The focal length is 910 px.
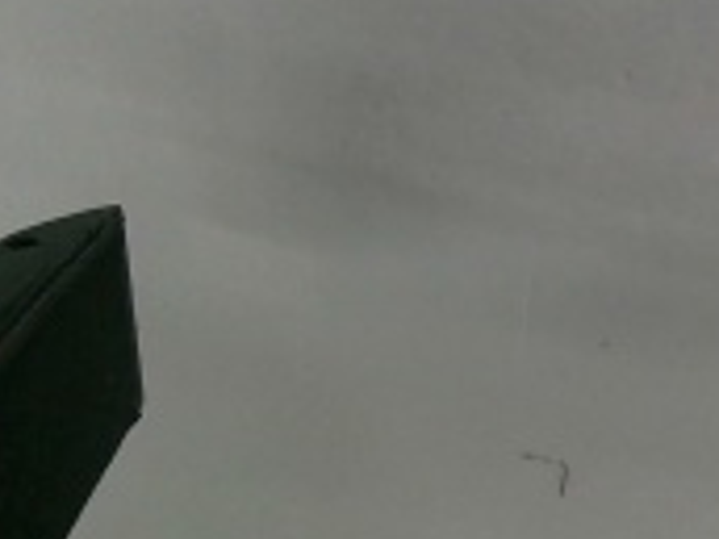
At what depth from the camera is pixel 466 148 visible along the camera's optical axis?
0.11 m

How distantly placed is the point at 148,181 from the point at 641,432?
0.244 feet

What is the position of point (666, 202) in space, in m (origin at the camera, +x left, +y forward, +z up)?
(-0.038, 0.108, 0.008)

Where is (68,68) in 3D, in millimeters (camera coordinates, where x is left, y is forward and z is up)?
(38, 122, 27)

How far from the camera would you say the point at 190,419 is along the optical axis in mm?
138

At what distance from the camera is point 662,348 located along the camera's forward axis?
0.12 meters

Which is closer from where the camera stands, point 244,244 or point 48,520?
point 48,520

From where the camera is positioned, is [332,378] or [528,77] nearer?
[528,77]

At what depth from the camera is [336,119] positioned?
0.377 feet

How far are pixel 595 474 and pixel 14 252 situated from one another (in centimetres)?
8.0

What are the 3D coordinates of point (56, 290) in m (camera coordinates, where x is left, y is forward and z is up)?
(0.025, 0.080, -0.002)

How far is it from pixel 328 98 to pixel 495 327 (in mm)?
37

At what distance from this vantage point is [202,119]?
0.392ft

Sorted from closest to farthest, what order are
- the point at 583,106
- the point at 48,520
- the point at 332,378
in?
the point at 48,520 → the point at 583,106 → the point at 332,378

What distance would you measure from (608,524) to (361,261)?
5.1cm

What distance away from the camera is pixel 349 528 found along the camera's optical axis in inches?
5.47

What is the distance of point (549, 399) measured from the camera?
4.82 inches

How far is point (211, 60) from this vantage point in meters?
0.12

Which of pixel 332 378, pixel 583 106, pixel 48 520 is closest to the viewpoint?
pixel 48 520

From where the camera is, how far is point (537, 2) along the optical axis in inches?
4.06

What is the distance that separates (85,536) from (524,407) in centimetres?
7.5

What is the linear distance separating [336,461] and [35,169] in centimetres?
5.9

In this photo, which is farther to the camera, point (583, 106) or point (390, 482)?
point (390, 482)
